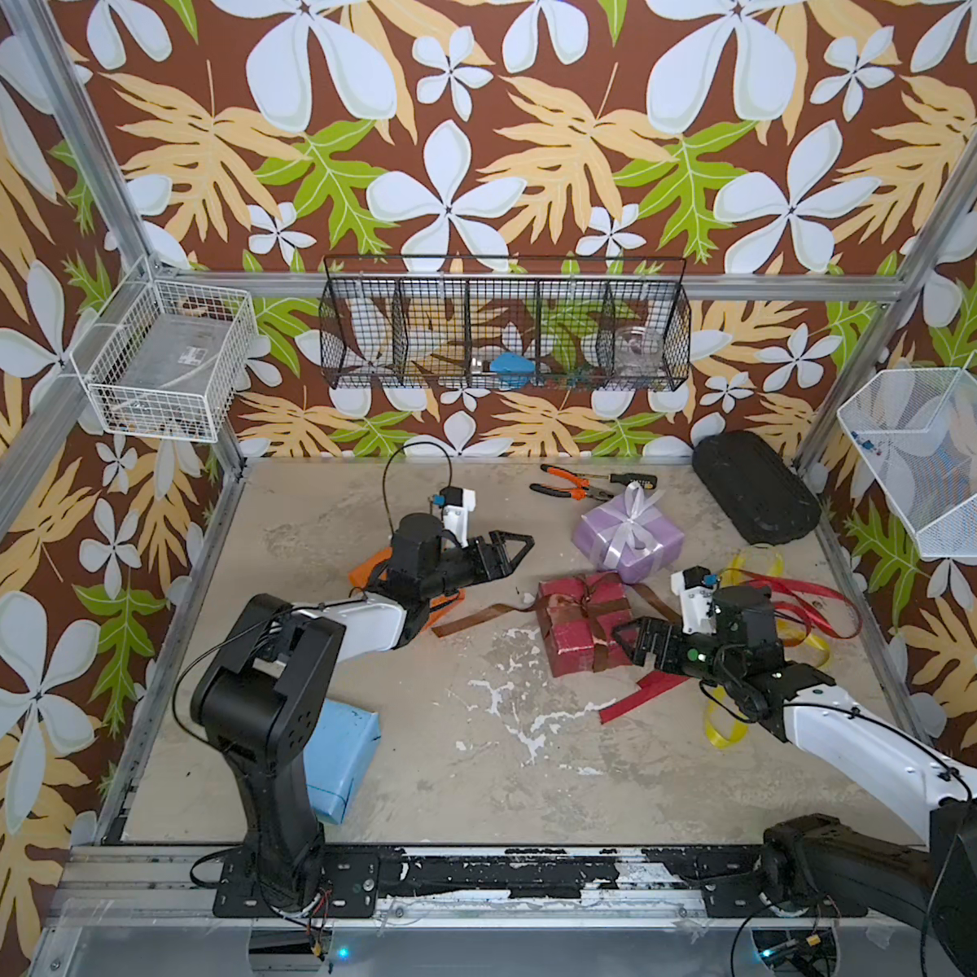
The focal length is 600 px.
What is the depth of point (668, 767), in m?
0.86
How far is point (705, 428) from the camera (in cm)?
120.8
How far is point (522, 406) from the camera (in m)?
1.17
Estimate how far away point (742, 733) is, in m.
0.88
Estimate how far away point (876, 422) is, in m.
1.05
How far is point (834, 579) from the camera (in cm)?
107.0
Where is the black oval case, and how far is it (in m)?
(771, 502), 1.089 m
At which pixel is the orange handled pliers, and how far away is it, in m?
(584, 490), 1.167 m
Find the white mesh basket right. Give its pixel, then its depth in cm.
(974, 470), 82.6 cm
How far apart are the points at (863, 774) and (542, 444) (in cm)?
84.8
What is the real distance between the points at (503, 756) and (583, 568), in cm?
35.7
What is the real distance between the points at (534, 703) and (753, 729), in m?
0.33
